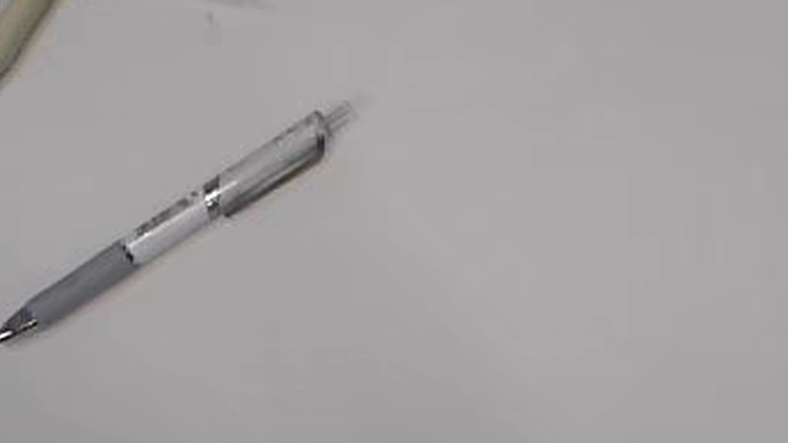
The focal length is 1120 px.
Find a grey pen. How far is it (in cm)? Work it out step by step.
Location: (277, 163)
Opposite edges: (1, 342), (353, 112)
Apparent size = √((353 − 1)² + (342 − 112)²) = 420 px
True size ≈ 14.8 cm
Depth = focal length × true size ÷ apparent size = 1120 × 14.8 ÷ 420 = 39.5 cm
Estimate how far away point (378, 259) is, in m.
0.398
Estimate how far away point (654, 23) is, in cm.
41.1
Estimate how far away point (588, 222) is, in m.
0.398
